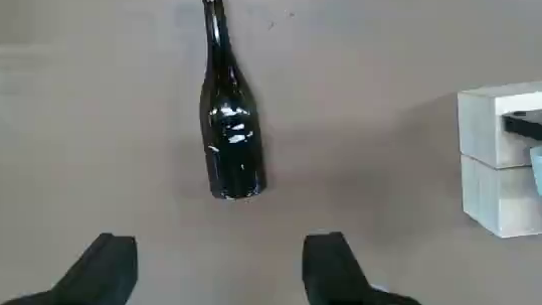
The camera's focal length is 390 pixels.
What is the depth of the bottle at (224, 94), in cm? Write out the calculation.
Real size ≈ 7.2 cm
Endpoints: (200, 98), (250, 90)
Size in pixels = √((250 - 200)² + (98 - 90)²) = 51 px
Depth = focal length · real size / size in pixels = 390 · 7.2 / 51 = 55.1 cm
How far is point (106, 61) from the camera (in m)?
0.605
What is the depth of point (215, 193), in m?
0.561
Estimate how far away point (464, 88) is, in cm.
60.1
